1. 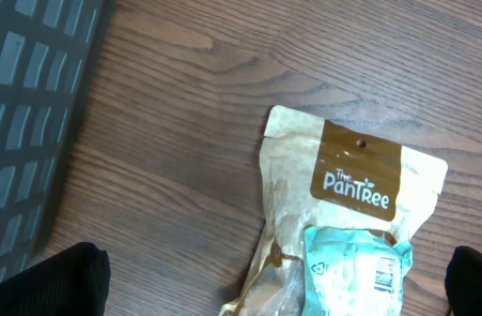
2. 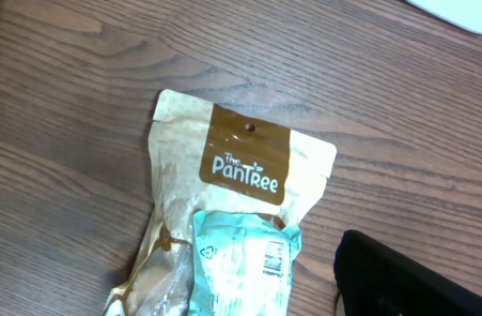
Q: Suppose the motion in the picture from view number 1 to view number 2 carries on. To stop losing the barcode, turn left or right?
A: left
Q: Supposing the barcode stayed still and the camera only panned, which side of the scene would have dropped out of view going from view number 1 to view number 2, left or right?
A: left
